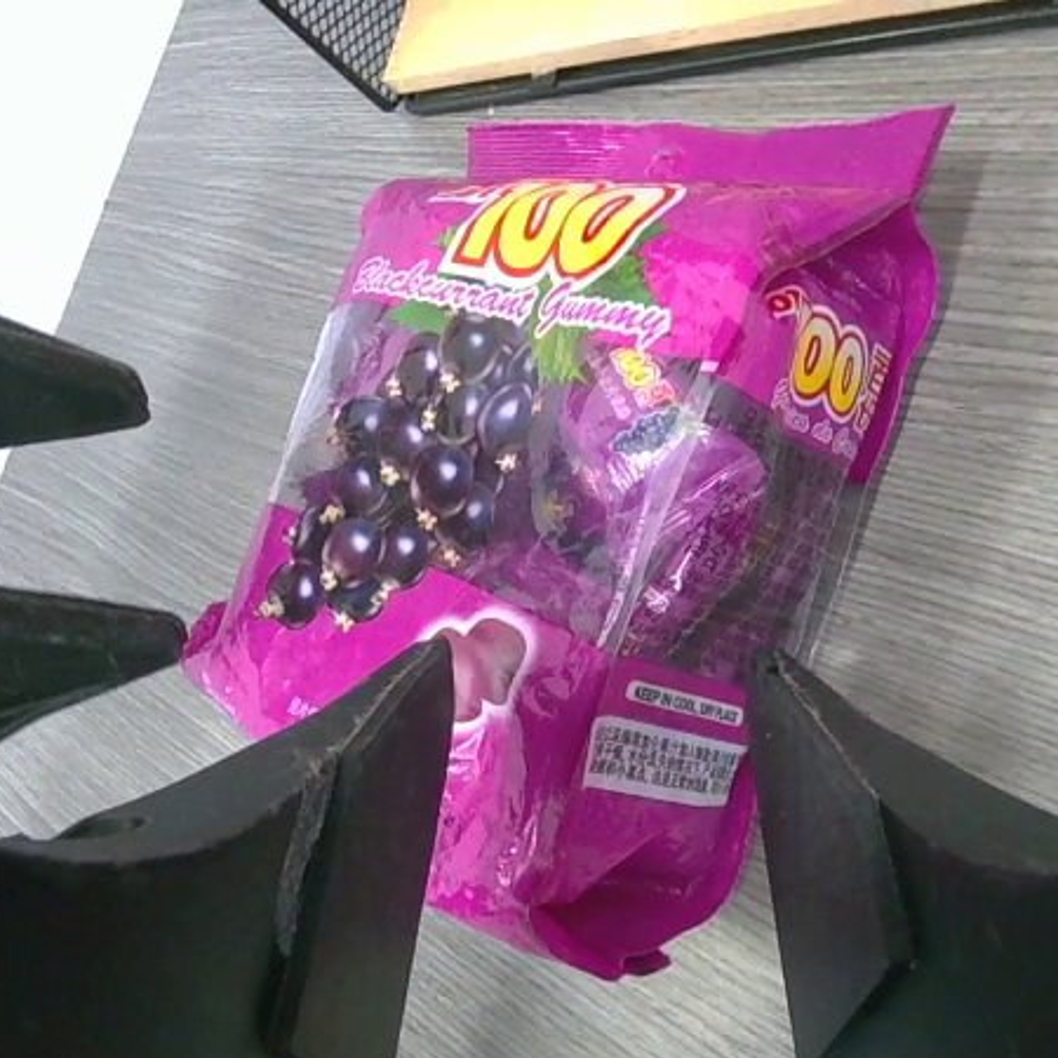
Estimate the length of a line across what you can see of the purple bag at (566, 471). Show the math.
Real span ≈ 12.4 cm
Edges: (308, 383), (819, 559)
Apparent span = √((819 - 308)² + (559 - 383)²) = 540 px
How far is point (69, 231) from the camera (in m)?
0.473
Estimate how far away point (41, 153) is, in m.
0.461
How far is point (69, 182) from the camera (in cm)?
46.9
